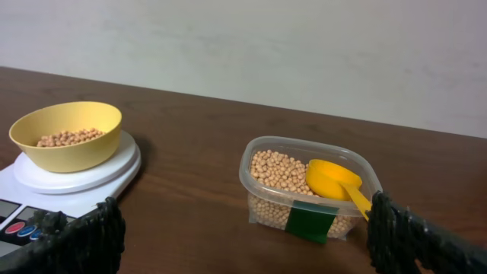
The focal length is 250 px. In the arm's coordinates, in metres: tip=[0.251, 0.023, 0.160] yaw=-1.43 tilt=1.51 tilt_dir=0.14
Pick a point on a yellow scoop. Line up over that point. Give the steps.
Yellow scoop: pixel (333, 182)
Where the gripper would land: below the image
Gap right in the image ≈ 0.108 m
Gap up in the image ≈ 0.148 m
Image right, in the arm's axes = (cos(yaw), sin(yaw)) = (cos(-1.43), sin(-1.43)) = (0.140, -0.990)
Image up, in the arm's axes = (-sin(yaw), cos(yaw)) = (0.990, 0.140)
Move = gap right × image right + gap up × image up = 0.108 × (0.140, -0.990) + 0.148 × (0.990, 0.140) = (0.162, -0.086) m
Goal = tip + move = (0.251, 0.023) + (0.162, -0.086) = (0.413, -0.063) m
Length of the move = √(0.162² + (-0.086)²) = 0.183 m
Already lined up (within 0.02 m)? 0.183 ≥ 0.02, so no
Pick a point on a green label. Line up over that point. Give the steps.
Green label: pixel (308, 224)
Where the gripper would land: below the image
Gap right in the image ≈ 0.084 m
Gap up in the image ≈ 0.127 m
Image right, in the arm's axes = (cos(yaw), sin(yaw)) = (cos(-1.43), sin(-1.43)) = (0.140, -0.990)
Image up, in the arm's axes = (-sin(yaw), cos(yaw)) = (0.990, 0.140)
Move = gap right × image right + gap up × image up = 0.084 × (0.140, -0.990) + 0.127 × (0.990, 0.140) = (0.137, -0.065) m
Goal = tip + move = (0.251, 0.023) + (0.137, -0.065) = (0.388, -0.042) m
Length of the move = √(0.137² + (-0.065)²) = 0.152 m
Already lined up (within 0.02 m)? 0.152 ≥ 0.02, so no
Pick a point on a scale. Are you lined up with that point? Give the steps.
Scale: pixel (36, 189)
Where the gripper would land: below the image
Gap right in the image ≈ -0.229 m
Gap up in the image ≈ 0.151 m
Image right, in the arm's axes = (cos(yaw), sin(yaw)) = (cos(-1.43), sin(-1.43)) = (0.140, -0.990)
Image up, in the arm's axes = (-sin(yaw), cos(yaw)) = (0.990, 0.140)
Move = gap right × image right + gap up × image up = -0.229 × (0.140, -0.990) + 0.151 × (0.990, 0.140) = (0.117, 0.248) m
Goal = tip + move = (0.251, 0.023) + (0.117, 0.248) = (0.368, 0.271) m
Length of the move = √(0.117² + 0.248²) = 0.274 m
Lined up (within 0.02 m)? 0.274 ≥ 0.02, so no
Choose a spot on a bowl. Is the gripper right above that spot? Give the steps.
Bowl: pixel (73, 116)
Where the gripper would land: below the image
Gap right in the image ≈ -0.232 m
Gap up in the image ≈ 0.248 m
Image right, in the arm's axes = (cos(yaw), sin(yaw)) = (cos(-1.43), sin(-1.43)) = (0.140, -0.990)
Image up, in the arm's axes = (-sin(yaw), cos(yaw)) = (0.990, 0.140)
Move = gap right × image right + gap up × image up = -0.232 × (0.140, -0.990) + 0.248 × (0.990, 0.140) = (0.213, 0.264) m
Goal = tip + move = (0.251, 0.023) + (0.213, 0.264) = (0.464, 0.287) m
Length of the move = √(0.213² + 0.264²) = 0.339 m
Lined up (within 0.02 m)? 0.339 ≥ 0.02, so no
